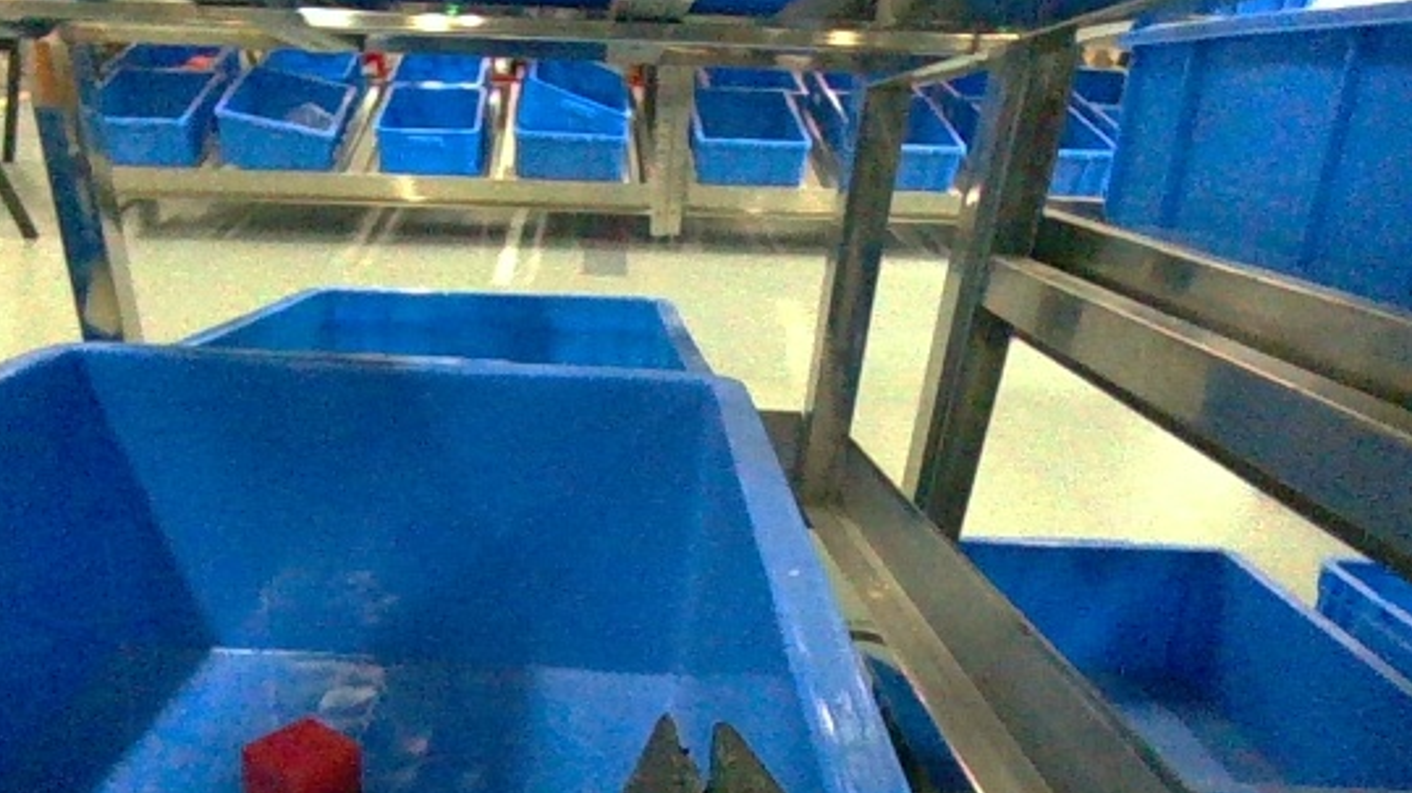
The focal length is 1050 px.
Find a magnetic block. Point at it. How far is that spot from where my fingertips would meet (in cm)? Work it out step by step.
Where the fingertips would meet: pixel (691, 752), depth ≈ 10.1 cm
Magnetic block: pixel (305, 783), depth ≈ 42.1 cm
Ahead = object depth - fingertip depth = 42.1 - 10.1 = 32.0 cm
Right of the fingertips ≈ -12.7 cm
Down from the fingertips ≈ 8.5 cm
Total distance = sqrt(ahead^2 + right^2 + down^2) = sqrt(32.0^2 + (-12.7)^2 + 8.5^2) = 35.5 cm
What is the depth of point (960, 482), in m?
0.959
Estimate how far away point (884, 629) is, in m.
0.733
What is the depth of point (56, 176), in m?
0.867
